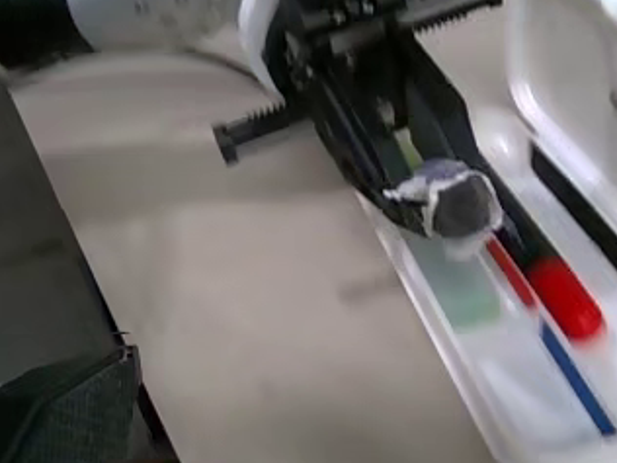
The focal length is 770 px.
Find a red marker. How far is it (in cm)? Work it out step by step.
Location: (557, 294)
Edge pixels: (541, 259), (593, 339)
Size in pixels = √((593 − 541)² + (339 − 259)²) = 95 px
True size ≈ 3.7 cm
Depth = focal length × true size ÷ size in pixels = 770 × 3.7 ÷ 95 = 30.0 cm
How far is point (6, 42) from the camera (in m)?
0.314
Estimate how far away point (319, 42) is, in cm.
26.0
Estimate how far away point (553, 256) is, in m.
0.293
